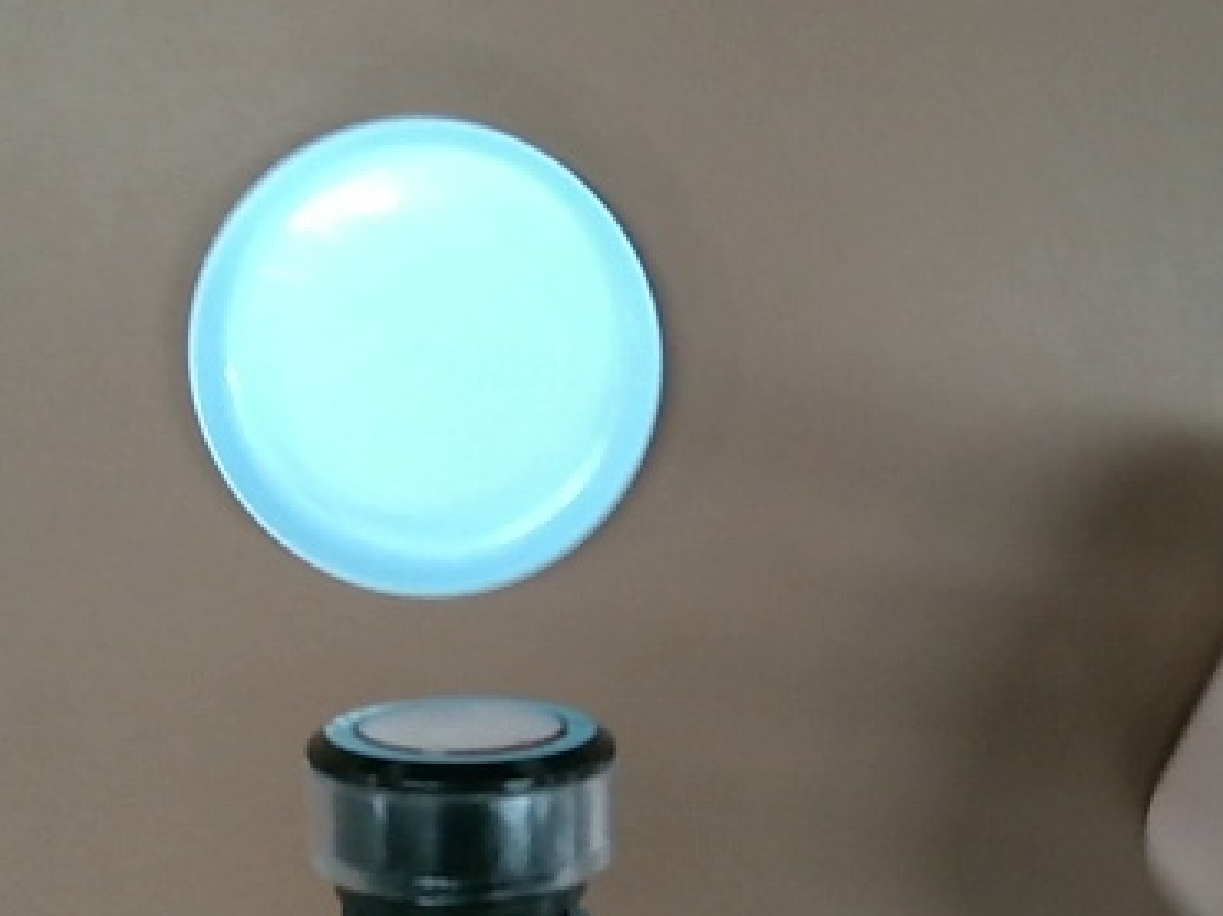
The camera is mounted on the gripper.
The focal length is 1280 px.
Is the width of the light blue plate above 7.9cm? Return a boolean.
true
